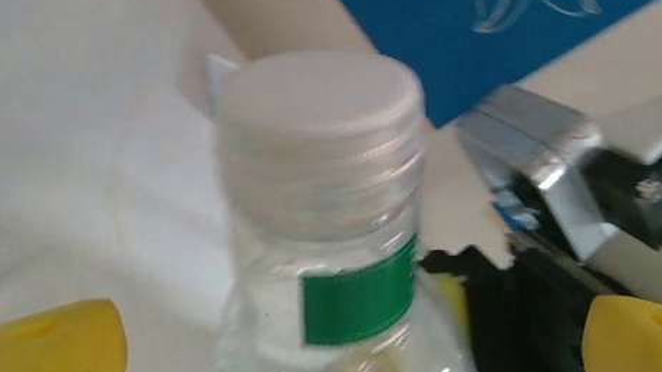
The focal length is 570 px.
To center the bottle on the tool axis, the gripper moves 0.2 inches left and 0.3 inches up.
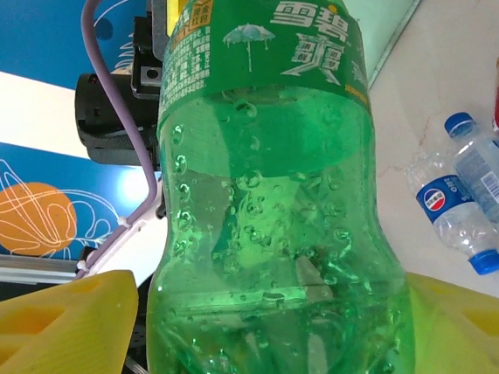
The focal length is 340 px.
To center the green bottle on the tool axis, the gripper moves 0.1 inches right and 0.8 inches up.
